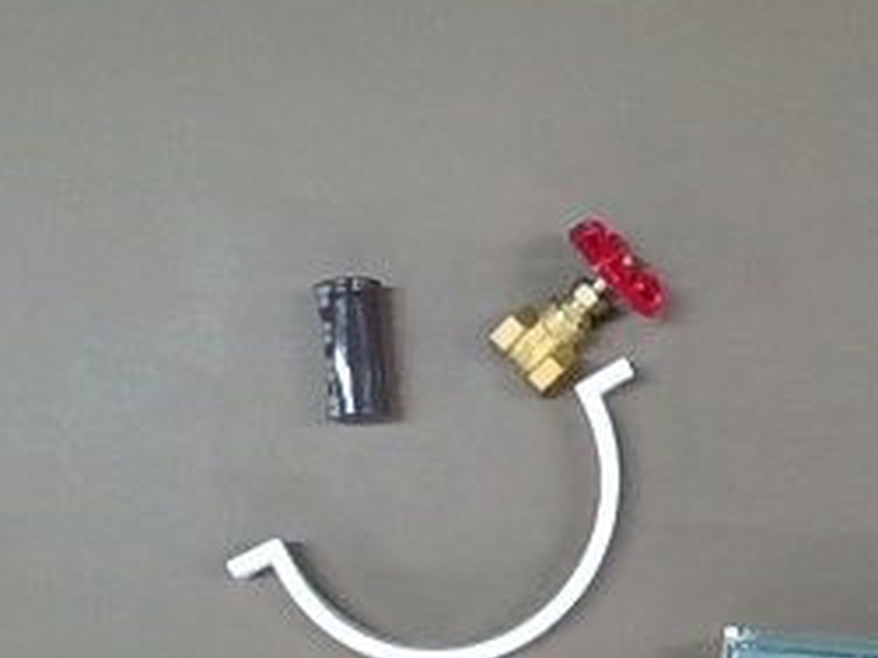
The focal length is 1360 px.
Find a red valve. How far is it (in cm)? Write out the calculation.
Position in the image: (624, 278)
Opposite edges: (577, 228), (659, 309)
Apparent span = sqrt((659 - 577)^2 + (309 - 228)^2) = 115 px
Real span: about 5.0 cm
Depth = focal length * real span / apparent span = 1360 * 5.0 / 115 = 59.1 cm
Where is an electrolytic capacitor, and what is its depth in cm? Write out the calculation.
Position in the image: (355, 306)
Opposite edges: (350, 277), (360, 420)
Apparent span = sqrt((360 - 350)^2 + (420 - 277)^2) = 143 px
Real span: about 6.4 cm
Depth = focal length * real span / apparent span = 1360 * 6.4 / 143 = 60.9 cm
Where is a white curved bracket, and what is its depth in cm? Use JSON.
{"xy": [267, 558], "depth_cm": 59.6}
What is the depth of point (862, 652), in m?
0.596
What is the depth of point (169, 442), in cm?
62.2
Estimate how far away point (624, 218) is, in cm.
61.8
